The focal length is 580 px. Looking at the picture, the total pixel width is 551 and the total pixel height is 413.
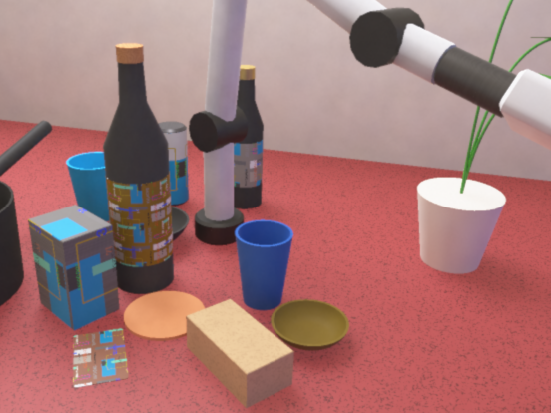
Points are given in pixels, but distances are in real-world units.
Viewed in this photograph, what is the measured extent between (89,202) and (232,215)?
223mm

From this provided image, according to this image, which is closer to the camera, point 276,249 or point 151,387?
point 151,387

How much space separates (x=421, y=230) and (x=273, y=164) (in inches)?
17.05

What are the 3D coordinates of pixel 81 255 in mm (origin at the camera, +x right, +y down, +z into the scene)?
(-212, 54, 636)

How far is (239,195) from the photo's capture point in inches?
37.99

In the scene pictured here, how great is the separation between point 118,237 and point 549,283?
0.567 m

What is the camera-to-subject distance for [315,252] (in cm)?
84.7

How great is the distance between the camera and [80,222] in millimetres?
656

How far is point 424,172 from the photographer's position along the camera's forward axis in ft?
3.813

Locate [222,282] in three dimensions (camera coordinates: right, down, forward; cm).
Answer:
(-7.0, 10.0, 76.5)

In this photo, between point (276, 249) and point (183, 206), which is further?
point (183, 206)

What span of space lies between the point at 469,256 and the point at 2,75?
112.4 centimetres

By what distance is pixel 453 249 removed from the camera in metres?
0.786

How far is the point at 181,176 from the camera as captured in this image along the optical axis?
959mm

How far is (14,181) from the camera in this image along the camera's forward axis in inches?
41.50

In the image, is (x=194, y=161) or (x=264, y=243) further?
(x=194, y=161)

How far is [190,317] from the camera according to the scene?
0.621m
